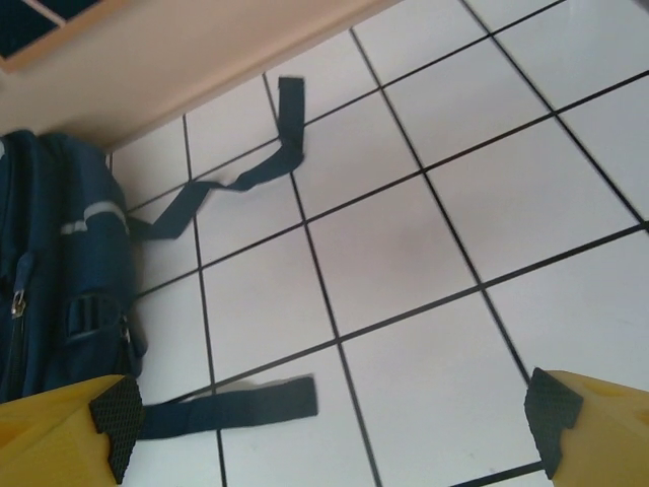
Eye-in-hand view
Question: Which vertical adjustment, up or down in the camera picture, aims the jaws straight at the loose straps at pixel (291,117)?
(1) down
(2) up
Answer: (2)

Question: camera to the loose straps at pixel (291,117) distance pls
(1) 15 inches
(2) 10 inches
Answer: (1)

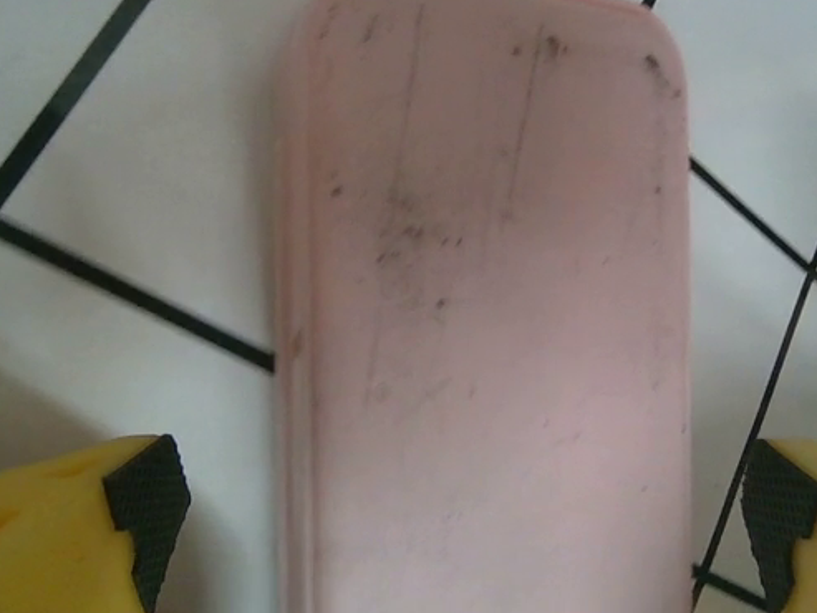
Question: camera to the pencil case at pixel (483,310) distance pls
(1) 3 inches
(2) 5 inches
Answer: (2)

